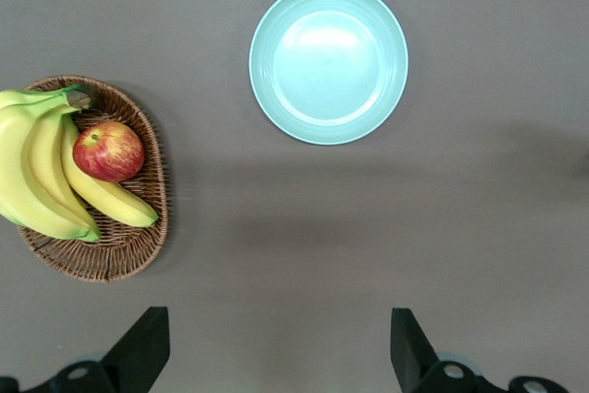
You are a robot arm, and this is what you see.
**To set a cup down as far from the red-yellow apple as possible, which side of the image should it go on, right or left?**
Right

**The brown wicker basket at (123, 251) never gets reached by a sideways scan starting at the image centre if the scan goes which way, right or left?**
Right

**Which side of the red-yellow apple is its far side from the gripper, right or left, as the camera sees it?**
Left

